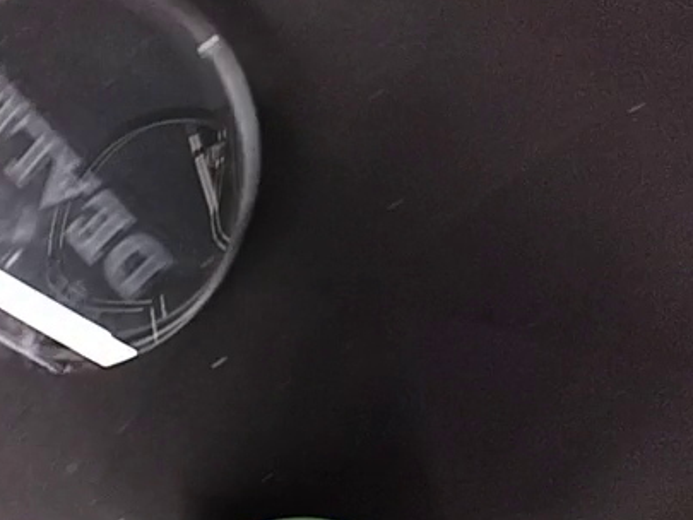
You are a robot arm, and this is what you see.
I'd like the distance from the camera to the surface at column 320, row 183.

The surface at column 320, row 183 sits about 8.5 centimeters away.

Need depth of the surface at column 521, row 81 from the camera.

I'd estimate 8.3 centimeters.

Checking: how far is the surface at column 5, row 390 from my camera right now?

8.9 centimeters from the camera.

